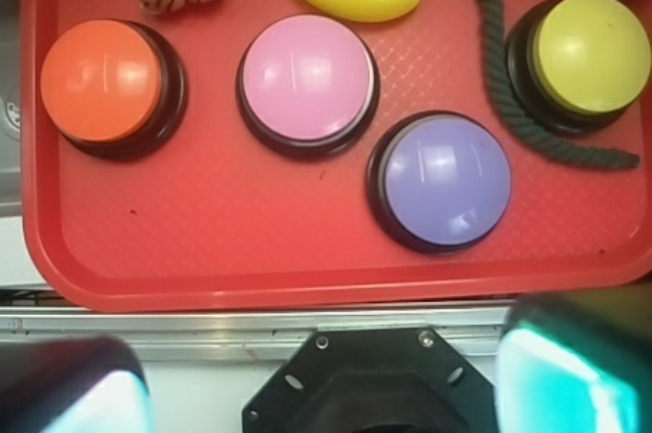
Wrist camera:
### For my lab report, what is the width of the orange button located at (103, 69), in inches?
2.8

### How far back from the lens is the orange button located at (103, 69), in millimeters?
263

